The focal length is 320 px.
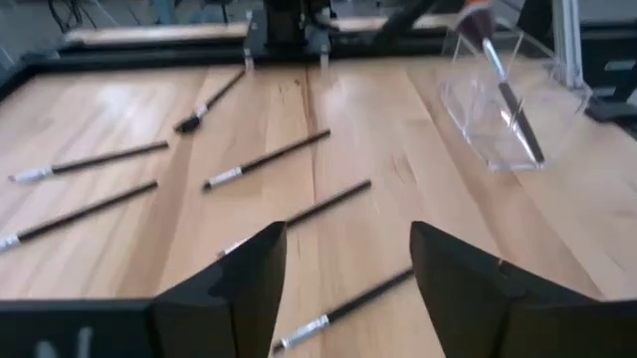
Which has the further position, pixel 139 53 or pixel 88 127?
pixel 139 53

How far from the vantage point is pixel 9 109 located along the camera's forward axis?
38.5 cm

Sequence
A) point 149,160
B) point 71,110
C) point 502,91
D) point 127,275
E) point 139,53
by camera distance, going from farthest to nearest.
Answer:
point 139,53
point 71,110
point 149,160
point 502,91
point 127,275

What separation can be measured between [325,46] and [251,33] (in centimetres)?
12.0

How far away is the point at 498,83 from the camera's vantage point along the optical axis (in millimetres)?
282

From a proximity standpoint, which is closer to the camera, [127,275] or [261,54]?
[127,275]

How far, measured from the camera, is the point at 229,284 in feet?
0.212

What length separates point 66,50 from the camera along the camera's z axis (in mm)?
474

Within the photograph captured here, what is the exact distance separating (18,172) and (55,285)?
0.158 m

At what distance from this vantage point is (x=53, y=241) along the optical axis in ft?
0.805

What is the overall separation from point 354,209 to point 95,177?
0.241 m

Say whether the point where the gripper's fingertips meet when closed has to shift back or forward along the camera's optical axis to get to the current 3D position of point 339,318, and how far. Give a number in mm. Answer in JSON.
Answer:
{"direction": "forward", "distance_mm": 91}

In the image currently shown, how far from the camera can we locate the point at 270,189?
0.283m

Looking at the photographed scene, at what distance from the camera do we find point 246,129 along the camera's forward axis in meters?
0.349

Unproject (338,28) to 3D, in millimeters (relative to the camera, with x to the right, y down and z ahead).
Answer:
(28, -243, 508)

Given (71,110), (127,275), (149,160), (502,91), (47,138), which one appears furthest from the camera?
(71,110)

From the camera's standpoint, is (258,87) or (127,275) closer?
(127,275)

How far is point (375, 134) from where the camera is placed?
33.9 centimetres

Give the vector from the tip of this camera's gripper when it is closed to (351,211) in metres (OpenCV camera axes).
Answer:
(0.015, 0.005, 0.154)

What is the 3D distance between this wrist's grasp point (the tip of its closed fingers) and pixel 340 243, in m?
0.135

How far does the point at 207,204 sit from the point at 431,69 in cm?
35.6

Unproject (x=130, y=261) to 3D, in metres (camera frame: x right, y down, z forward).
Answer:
(-0.138, 0.057, 0.232)

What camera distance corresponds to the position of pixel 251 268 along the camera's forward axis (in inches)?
2.84

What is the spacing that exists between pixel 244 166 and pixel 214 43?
11.46 inches

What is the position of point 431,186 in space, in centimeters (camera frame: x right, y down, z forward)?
(9.7, 0.4, 28.4)

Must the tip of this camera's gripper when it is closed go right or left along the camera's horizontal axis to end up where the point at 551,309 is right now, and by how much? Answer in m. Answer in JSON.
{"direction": "right", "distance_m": 0.027}

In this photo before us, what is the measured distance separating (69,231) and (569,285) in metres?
0.369
